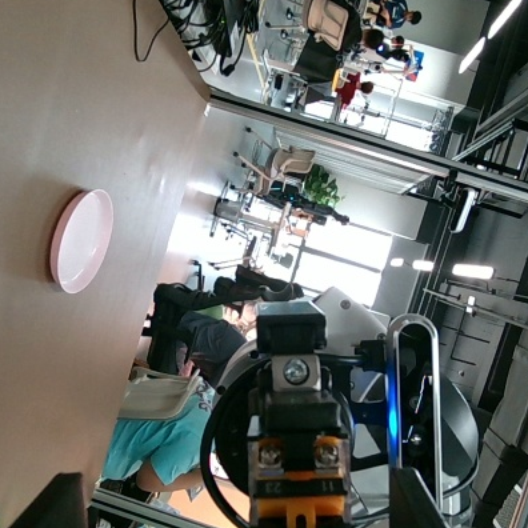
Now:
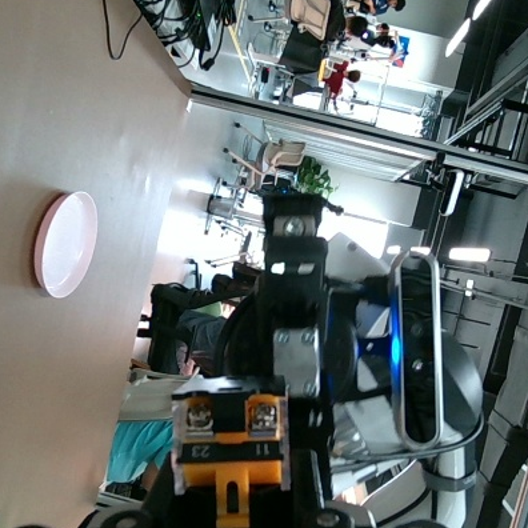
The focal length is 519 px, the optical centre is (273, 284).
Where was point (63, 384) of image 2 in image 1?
[68, 379]
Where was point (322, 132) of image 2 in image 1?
[332, 142]
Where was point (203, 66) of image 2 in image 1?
[223, 71]
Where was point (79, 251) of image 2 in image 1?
[93, 248]
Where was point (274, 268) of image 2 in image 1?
moved
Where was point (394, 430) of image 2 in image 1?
moved
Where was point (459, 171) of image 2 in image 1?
[470, 189]
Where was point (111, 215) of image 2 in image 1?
[125, 214]
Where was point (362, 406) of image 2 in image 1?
moved
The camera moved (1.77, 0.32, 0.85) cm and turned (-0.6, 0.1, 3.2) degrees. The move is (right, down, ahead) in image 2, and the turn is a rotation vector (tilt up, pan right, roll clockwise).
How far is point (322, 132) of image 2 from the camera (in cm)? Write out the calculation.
In image 1: (332, 142)
Lens distortion: small
Corrected for the turn = (332, 142) rotated by (0.6, -0.1, -3.2) degrees = (323, 133)
Shift in x = 323 − 322 = 1 px, too small to triangulate
Depth by eye ≈ 126.2 cm
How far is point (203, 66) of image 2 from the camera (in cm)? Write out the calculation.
In image 1: (223, 71)
Lens distortion: small
Corrected for the turn = (223, 71) rotated by (0.6, -0.1, -3.2) degrees = (210, 68)
Shift in x = 210 − 203 = 7 px, too small to triangulate
Depth by eye ≈ 133.1 cm
